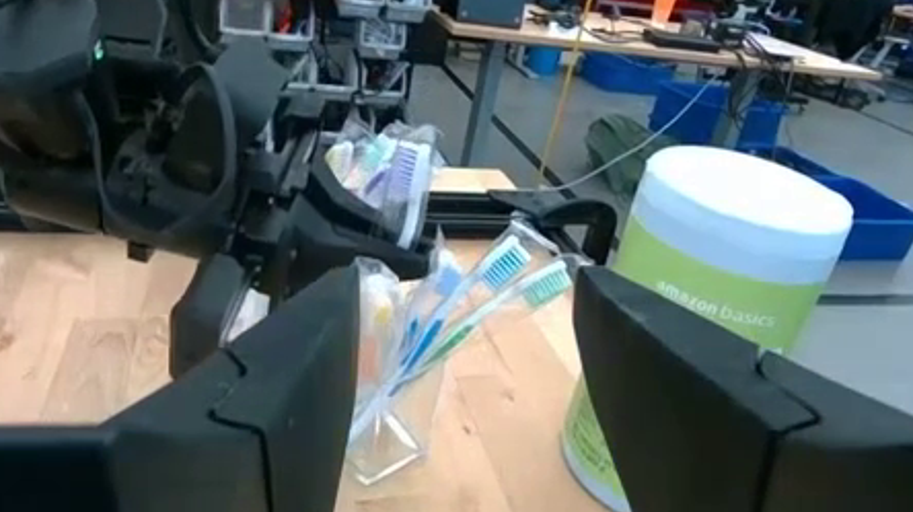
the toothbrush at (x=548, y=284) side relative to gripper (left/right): Right
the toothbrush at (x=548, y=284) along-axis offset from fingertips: 0.226 metres
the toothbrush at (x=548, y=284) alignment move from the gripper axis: 0.069 metres to the right, 0.128 metres down
